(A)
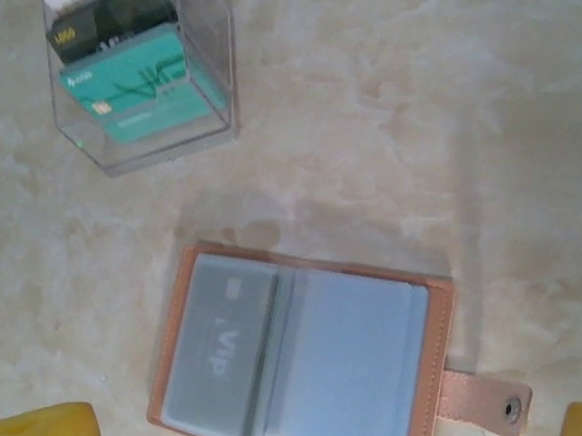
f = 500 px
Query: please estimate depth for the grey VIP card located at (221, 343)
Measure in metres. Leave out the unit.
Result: 0.270
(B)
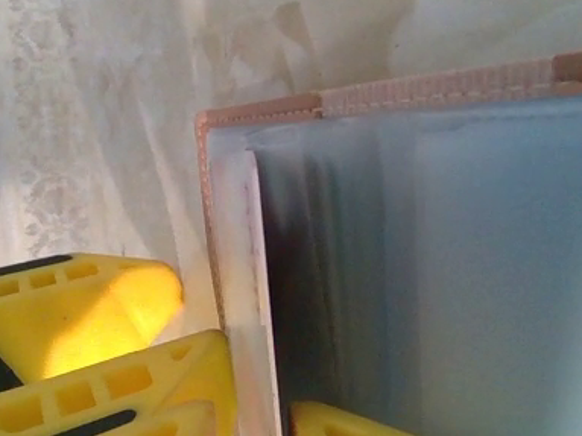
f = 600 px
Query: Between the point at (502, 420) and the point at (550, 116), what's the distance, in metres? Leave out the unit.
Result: 0.042
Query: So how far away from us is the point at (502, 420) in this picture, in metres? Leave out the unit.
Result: 0.086
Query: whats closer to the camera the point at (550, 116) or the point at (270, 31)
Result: point at (550, 116)
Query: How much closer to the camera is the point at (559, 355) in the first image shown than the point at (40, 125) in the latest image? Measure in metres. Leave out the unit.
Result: 0.146
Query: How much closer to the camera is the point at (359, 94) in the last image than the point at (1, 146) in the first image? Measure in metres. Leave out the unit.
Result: 0.316
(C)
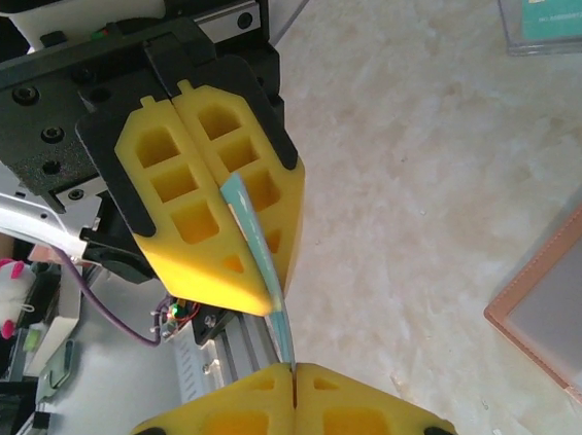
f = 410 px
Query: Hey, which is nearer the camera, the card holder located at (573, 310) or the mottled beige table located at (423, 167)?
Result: card holder
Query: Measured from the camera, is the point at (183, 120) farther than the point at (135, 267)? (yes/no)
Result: no
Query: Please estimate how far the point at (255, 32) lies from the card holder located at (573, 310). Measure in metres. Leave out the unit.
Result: 0.203
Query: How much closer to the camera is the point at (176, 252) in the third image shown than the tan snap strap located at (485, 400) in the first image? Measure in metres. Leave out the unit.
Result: 0.100
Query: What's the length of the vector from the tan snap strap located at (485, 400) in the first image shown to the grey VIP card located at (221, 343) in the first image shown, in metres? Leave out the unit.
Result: 0.138
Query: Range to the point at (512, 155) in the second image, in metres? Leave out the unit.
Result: 0.080
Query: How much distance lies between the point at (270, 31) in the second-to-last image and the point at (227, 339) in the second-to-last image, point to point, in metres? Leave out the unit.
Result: 0.071
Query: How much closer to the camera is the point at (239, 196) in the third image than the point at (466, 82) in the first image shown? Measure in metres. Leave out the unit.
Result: 0.152
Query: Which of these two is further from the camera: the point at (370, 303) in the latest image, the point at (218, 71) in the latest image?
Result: point at (370, 303) in the latest image
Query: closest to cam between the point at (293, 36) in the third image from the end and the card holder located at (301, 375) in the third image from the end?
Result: card holder located at (301, 375) in the third image from the end
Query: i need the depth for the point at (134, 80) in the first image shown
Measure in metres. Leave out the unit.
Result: 0.307
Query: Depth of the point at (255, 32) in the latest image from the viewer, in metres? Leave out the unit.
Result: 0.153
